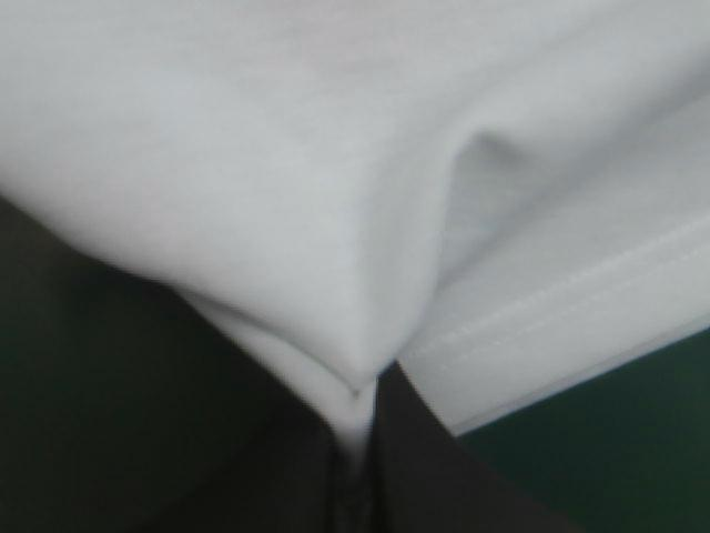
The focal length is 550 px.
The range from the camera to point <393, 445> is 0.078 meters.
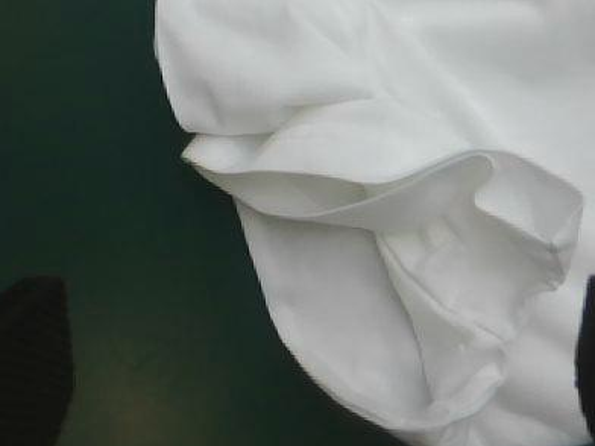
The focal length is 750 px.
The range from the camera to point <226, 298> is 0.311 meters.
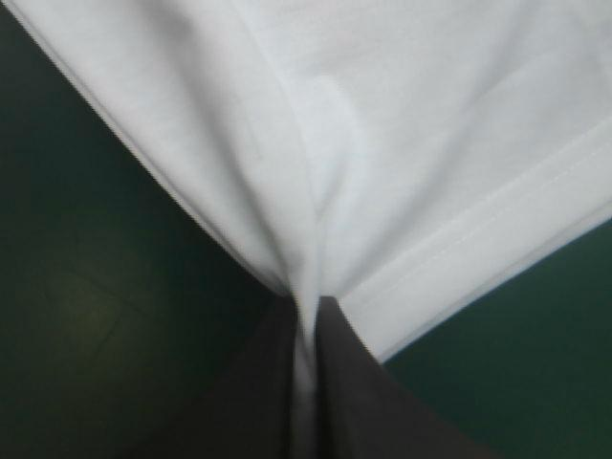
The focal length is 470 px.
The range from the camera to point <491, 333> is 0.148 meters.
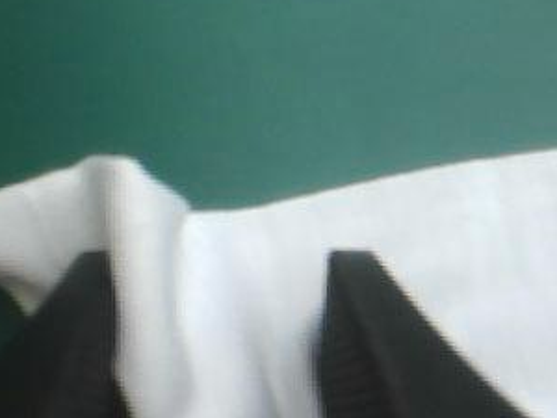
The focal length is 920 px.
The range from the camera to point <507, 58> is 0.139 meters.
